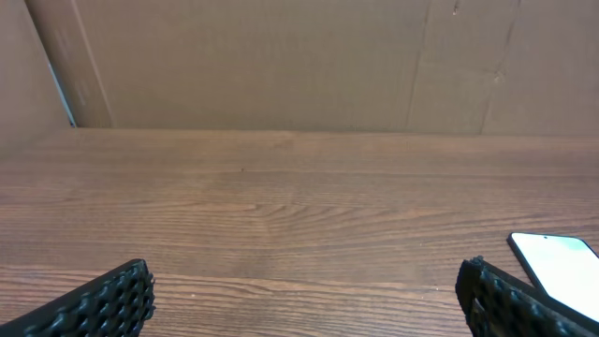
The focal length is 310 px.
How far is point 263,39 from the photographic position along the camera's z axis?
55.7 centimetres

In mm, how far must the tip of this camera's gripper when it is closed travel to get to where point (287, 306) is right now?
202

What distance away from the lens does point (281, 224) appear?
0.37 m

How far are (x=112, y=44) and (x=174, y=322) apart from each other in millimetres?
567

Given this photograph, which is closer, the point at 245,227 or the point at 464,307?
the point at 464,307

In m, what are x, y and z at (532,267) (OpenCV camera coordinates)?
(0.231, 0.098, 0.299)

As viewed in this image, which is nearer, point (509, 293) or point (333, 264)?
point (509, 293)

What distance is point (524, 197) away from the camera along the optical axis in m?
0.41

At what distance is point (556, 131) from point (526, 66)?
6.10 inches

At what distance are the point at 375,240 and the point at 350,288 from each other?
0.249 feet

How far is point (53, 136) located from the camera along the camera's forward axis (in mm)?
628

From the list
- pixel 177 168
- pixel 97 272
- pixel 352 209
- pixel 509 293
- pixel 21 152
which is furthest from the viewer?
pixel 21 152

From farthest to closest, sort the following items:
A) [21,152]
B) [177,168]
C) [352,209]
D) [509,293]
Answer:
1. [21,152]
2. [177,168]
3. [352,209]
4. [509,293]

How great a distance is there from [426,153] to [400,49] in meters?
0.19

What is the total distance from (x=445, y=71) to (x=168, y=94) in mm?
549

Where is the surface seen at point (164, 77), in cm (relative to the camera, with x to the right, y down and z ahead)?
(-27.6, -18.7, 61.5)

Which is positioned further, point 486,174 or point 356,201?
point 486,174

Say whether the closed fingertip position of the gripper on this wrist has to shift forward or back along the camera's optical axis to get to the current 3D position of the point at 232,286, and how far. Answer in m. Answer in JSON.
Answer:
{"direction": "forward", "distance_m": 0.199}

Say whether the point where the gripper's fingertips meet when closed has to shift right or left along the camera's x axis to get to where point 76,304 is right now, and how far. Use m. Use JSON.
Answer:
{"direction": "left", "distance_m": 0.050}

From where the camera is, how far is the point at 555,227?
36.2 centimetres

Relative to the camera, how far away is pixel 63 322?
64 mm

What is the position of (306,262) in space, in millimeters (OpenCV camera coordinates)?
(7, 98, 320)

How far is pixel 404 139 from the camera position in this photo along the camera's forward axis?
58.4 centimetres

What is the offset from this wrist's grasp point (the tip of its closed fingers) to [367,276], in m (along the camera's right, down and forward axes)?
(0.068, 0.073, 0.207)

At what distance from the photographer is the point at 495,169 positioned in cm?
47.9

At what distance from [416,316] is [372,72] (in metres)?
0.43

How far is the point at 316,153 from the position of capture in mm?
537
